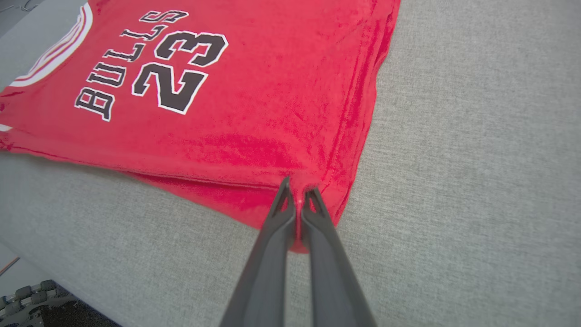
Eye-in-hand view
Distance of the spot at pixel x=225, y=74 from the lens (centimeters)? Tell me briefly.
The estimated depth of the spot at pixel x=225, y=74 from the camera is 20.0 cm.
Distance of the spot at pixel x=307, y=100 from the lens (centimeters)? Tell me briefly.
The estimated depth of the spot at pixel x=307, y=100 from the camera is 17.5 cm.
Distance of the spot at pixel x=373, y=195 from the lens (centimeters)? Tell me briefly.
The estimated depth of the spot at pixel x=373, y=195 from the camera is 14.6 cm.
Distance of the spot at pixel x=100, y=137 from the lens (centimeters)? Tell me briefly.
The estimated depth of the spot at pixel x=100, y=137 from the camera is 20.5 cm.
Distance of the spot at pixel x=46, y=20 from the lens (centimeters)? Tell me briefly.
The estimated depth of the spot at pixel x=46, y=20 from the camera is 35.9 cm.
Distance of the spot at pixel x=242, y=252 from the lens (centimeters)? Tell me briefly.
The estimated depth of the spot at pixel x=242, y=252 from the camera is 15.2 cm.
